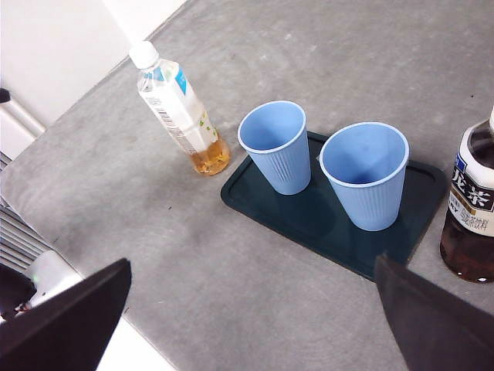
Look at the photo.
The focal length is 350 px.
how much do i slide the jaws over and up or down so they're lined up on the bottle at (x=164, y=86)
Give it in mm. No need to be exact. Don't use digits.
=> left by one hundred nine millimetres / up by twenty-nine millimetres
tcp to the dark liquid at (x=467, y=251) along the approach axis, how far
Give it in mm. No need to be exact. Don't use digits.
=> one hundred sixty-one millimetres
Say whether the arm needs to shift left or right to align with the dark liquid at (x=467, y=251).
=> right
